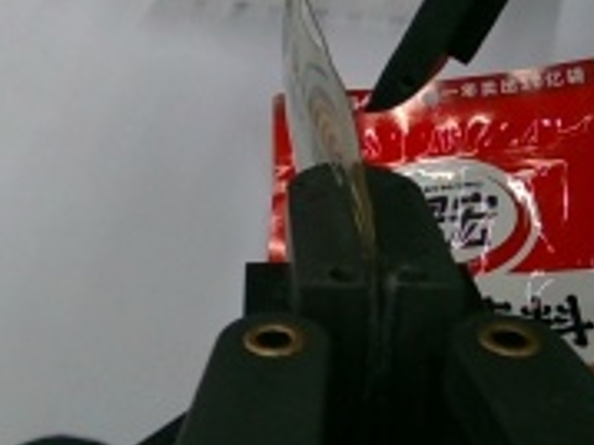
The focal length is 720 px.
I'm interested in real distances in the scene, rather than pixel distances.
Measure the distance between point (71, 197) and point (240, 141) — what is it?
9.4cm

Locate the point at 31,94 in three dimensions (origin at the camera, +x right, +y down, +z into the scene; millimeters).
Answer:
(-159, -76, 420)

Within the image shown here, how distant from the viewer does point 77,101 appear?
1.352 ft

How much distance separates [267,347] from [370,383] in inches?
0.59

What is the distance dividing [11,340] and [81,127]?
0.416 feet

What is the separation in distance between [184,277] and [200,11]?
0.183 metres

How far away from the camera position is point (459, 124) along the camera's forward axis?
344mm

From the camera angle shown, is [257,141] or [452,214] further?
[257,141]

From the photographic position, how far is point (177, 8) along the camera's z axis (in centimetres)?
44.1

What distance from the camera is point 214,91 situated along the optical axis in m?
0.399

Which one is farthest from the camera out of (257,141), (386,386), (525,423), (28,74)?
(28,74)

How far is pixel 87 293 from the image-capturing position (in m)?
0.342

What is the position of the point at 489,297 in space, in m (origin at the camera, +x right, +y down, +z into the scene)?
(0.078, 0.030, 0.300)

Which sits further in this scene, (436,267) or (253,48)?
(253,48)

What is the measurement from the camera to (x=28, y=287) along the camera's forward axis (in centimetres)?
34.9

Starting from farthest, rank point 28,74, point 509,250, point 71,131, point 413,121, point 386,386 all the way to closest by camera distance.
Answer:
point 28,74, point 71,131, point 413,121, point 509,250, point 386,386

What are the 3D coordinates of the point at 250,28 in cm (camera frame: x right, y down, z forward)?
(-2.8, -11.5, 42.1)

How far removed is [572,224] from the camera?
31.1 centimetres

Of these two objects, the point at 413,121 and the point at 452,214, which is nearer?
the point at 452,214

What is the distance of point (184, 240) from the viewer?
0.349m

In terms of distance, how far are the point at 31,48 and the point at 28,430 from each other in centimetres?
24.5

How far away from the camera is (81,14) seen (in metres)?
0.453
